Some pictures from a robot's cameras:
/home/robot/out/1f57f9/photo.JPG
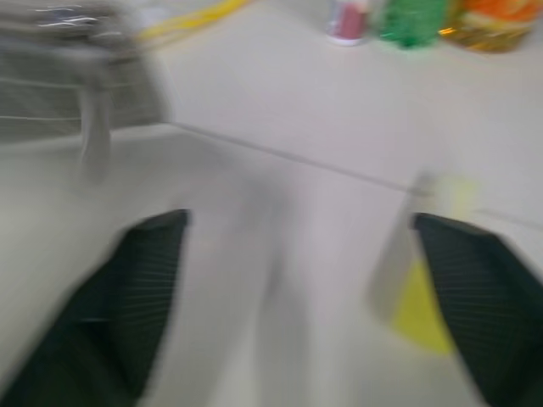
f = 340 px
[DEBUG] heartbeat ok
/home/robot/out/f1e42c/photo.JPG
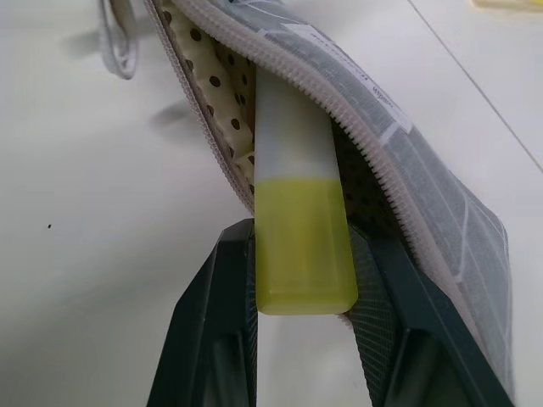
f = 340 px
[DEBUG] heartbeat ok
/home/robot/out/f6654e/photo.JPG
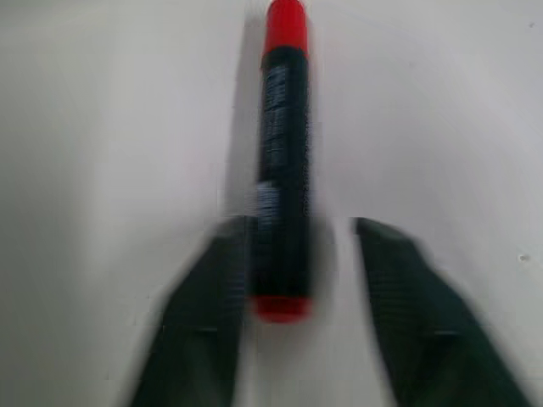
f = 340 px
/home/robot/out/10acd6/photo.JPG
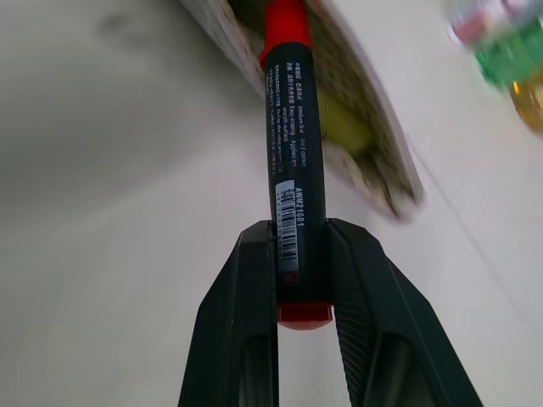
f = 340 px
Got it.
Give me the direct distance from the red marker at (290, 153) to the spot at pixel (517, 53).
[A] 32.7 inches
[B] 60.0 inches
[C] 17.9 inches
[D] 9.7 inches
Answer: C
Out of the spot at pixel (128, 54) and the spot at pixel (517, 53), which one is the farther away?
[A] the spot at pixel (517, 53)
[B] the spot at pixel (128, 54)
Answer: A
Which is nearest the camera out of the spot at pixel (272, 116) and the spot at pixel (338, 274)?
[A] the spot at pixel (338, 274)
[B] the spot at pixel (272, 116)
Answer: A
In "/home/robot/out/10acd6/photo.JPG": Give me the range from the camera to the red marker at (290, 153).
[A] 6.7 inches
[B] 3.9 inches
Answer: B
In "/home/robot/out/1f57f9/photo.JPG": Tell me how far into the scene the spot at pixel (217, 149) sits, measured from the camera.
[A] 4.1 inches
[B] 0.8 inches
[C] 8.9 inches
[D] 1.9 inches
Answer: C
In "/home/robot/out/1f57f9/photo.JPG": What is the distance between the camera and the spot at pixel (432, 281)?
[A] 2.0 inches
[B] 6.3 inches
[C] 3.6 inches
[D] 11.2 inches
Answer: C
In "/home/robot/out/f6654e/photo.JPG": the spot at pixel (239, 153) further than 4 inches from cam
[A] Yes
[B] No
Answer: A
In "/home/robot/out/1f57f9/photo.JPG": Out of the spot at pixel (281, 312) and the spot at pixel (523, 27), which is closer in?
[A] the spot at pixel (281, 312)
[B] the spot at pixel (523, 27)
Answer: A
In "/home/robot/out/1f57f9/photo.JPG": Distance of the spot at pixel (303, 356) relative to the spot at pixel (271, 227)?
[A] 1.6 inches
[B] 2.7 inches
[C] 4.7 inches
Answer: B
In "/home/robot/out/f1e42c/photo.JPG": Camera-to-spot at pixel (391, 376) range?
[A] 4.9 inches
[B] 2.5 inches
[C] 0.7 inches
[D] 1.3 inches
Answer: B
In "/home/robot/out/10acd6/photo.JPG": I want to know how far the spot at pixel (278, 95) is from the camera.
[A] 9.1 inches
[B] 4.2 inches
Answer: B
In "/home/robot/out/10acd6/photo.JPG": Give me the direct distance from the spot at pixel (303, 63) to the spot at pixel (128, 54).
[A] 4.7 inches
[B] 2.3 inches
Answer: A
